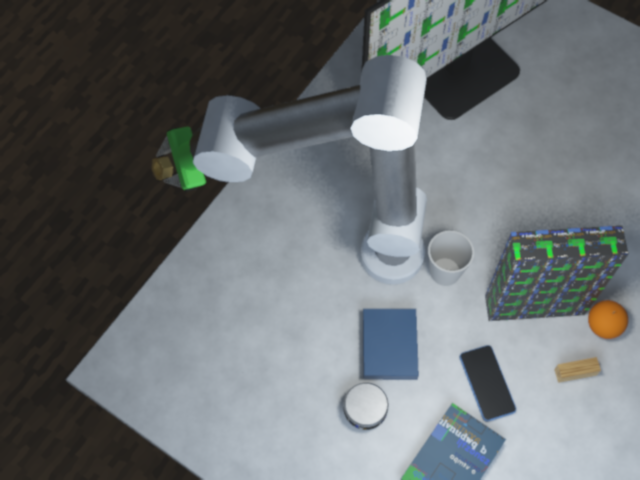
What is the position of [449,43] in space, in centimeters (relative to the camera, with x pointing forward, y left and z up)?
(193.6, -26.7, 40.5)

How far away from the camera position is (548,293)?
68.52 inches

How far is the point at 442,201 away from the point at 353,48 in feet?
1.413

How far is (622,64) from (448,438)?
37.67 inches

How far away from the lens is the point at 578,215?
1.959 m

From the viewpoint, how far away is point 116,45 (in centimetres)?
323.4

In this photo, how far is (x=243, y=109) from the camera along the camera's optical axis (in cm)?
152.4

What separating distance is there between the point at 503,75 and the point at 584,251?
632mm

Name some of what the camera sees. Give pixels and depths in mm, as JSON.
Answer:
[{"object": "cup", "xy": [449, 257], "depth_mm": 1911}]

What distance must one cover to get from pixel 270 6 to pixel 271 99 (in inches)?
15.14

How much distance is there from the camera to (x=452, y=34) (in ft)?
6.275

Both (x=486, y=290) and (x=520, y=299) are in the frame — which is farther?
(x=486, y=290)

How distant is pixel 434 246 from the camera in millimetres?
1854

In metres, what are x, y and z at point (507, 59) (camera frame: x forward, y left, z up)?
(2.111, -0.421, 0.405)

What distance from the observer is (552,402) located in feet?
5.891

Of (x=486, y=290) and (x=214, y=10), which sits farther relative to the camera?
(x=214, y=10)

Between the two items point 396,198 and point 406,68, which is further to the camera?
point 396,198

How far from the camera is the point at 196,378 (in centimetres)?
182.3
